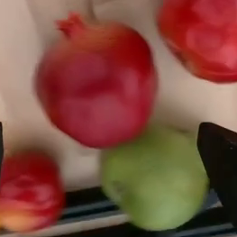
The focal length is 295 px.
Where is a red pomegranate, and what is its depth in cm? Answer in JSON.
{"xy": [96, 83], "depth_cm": 15.0}
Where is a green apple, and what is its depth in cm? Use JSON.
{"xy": [155, 178], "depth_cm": 18.6}
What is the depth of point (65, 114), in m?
0.156
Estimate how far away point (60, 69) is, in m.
0.156
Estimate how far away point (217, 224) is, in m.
0.273
